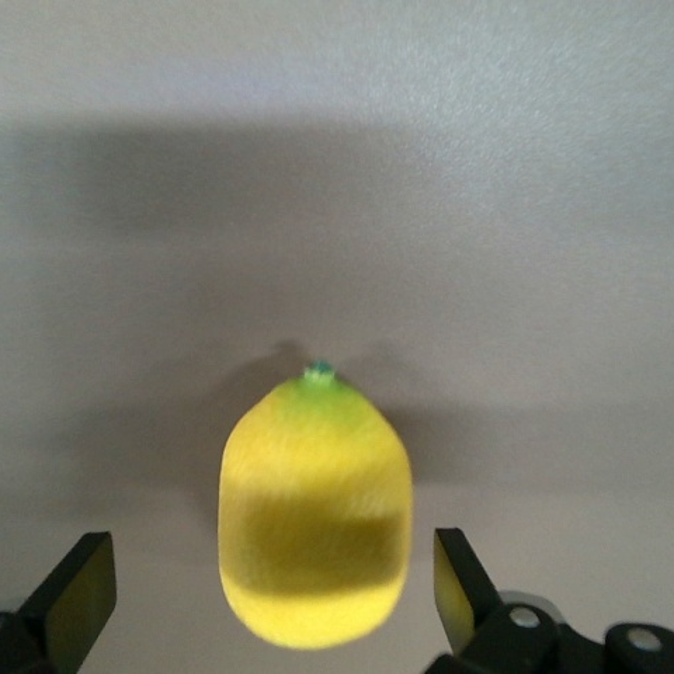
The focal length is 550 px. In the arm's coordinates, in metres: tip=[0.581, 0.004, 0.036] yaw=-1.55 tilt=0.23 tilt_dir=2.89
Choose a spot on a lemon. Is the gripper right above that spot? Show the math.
Lemon: at (315, 520)
Going straight down, the gripper lands at: (275, 537)
Offset right in the image ≈ 0.013 m
Offset up in the image ≈ 0.019 m
Image right, in the arm's axes = (cos(yaw), sin(yaw)) = (cos(-1.55), sin(-1.55)) = (0.021, -1.000)
Image up, in the arm's axes = (-sin(yaw), cos(yaw)) = (1.000, 0.021)
Move = offset right * image right + offset up * image up = 0.013 * (0.021, -1.000) + 0.019 * (1.000, 0.021) = (0.019, -0.013) m
Goal = tip + move = (0.581, 0.004) + (0.019, -0.013) = (0.600, -0.009) m
Distance to move = sqrt(0.019^2 + (-0.013)^2) = 0.023 m
Lined up (within 0.02 m)? 0.023 >= 0.02, so no
